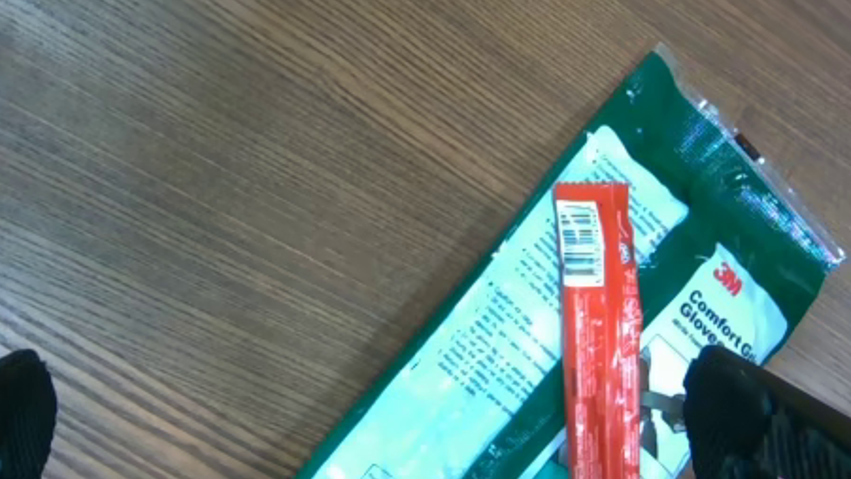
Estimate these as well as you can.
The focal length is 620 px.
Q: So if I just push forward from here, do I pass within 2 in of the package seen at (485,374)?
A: No
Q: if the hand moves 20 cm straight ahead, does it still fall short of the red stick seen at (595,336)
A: No
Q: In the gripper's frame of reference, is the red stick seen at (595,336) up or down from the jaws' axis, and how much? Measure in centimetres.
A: 9 down
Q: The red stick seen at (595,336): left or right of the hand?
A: right
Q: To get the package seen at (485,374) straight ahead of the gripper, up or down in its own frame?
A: down
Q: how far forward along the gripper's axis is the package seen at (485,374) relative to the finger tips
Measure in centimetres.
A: 10
